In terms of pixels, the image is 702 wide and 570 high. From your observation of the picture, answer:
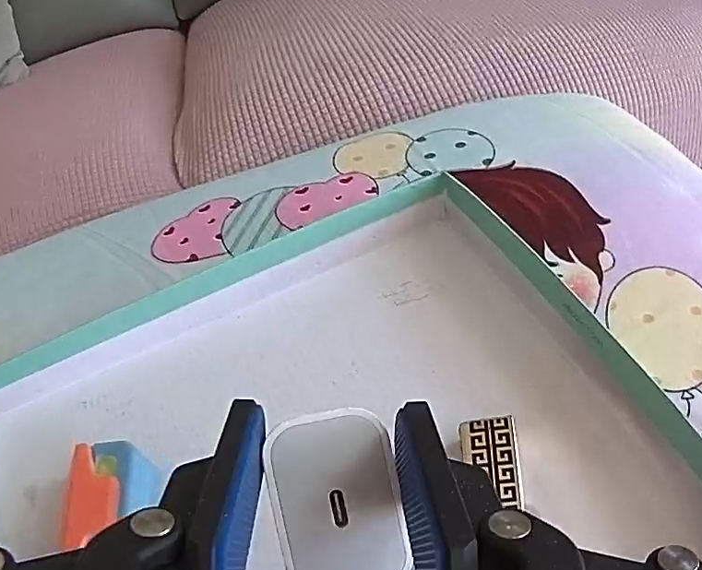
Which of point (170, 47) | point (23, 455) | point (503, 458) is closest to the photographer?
point (503, 458)

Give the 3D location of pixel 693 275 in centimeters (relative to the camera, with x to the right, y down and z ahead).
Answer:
(16.8, -0.4, 24.3)

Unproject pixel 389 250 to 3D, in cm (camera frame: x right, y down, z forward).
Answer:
(2.0, -1.8, 29.6)

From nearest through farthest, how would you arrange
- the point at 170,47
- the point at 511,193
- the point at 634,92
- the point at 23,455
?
the point at 23,455, the point at 511,193, the point at 634,92, the point at 170,47

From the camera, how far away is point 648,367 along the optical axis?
216 mm

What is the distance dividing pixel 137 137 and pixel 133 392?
1.088ft

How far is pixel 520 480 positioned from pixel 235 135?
1.242 feet

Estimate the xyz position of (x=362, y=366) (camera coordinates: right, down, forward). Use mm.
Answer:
(5, 36, 251)

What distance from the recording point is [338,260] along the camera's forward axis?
294 millimetres

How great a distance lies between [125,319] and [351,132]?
0.843 feet

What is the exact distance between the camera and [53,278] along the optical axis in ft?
1.130

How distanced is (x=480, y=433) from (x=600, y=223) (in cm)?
14.4

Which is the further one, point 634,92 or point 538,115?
point 634,92

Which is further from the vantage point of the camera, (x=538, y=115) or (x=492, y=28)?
(x=492, y=28)

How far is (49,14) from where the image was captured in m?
0.738

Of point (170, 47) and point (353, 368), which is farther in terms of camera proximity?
point (170, 47)

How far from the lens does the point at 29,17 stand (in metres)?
0.726

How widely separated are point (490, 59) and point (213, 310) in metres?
0.341

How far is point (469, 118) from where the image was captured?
38.1cm

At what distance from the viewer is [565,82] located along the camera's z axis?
18.08 inches

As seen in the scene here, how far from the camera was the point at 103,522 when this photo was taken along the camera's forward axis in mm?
193

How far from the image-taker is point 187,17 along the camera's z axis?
843 millimetres

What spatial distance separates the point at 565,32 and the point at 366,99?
215mm
